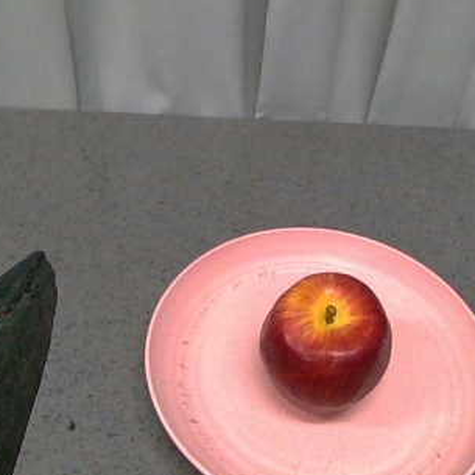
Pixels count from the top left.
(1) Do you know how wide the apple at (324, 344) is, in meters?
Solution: 0.077m
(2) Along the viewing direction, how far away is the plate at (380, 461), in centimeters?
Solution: 36.6cm
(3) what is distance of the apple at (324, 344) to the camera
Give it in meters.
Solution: 0.352m
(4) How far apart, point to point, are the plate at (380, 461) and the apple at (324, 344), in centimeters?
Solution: 8.3cm
